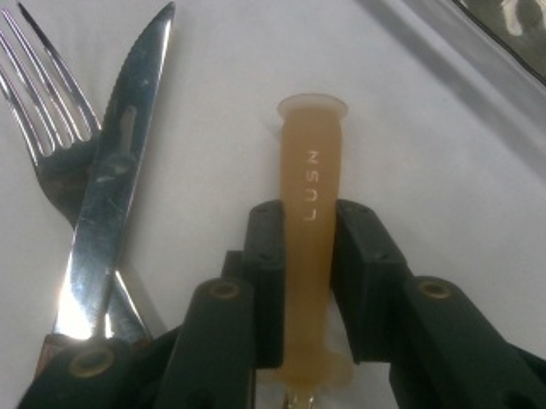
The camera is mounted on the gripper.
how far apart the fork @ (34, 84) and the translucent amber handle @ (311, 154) Around 0.105 metres
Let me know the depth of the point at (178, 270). Around 0.113 metres
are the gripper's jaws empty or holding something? holding something
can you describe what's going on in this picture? a dark gripper has its two jaws around a translucent amber, tube-like object with pale lettering on it. to the left, a shiny knife lies across a fork on a white surface. there's a clear edge of something in the top right corner.
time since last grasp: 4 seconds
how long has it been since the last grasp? 4 seconds
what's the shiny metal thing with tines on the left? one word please fork
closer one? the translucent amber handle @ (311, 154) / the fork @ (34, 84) The translucent amber handle
